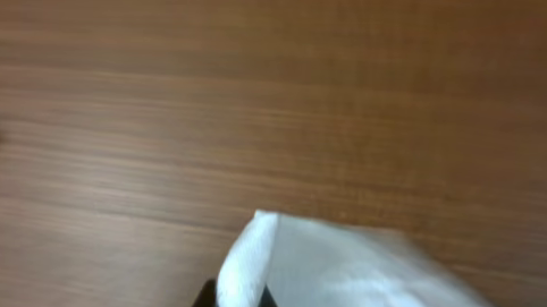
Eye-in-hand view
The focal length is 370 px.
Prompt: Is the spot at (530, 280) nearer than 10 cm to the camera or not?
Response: no

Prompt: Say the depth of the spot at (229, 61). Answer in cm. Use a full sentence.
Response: The spot at (229, 61) has a depth from the camera of 18.8 cm.

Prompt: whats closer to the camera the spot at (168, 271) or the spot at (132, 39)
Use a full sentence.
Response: The nearer to the camera, of the spot at (168, 271) and the spot at (132, 39), is the spot at (168, 271).

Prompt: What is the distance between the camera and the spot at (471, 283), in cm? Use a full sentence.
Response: The spot at (471, 283) has a depth from the camera of 15.4 cm.

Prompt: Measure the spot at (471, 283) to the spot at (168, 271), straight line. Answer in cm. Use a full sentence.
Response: Taking depth into account, the spot at (471, 283) and the spot at (168, 271) are 12.7 cm apart.

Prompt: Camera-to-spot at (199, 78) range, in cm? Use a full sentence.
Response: The distance between the lens and the spot at (199, 78) is 18.6 cm.

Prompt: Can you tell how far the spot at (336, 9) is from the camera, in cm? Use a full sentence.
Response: The z-distance from the camera to the spot at (336, 9) is 19.4 cm.

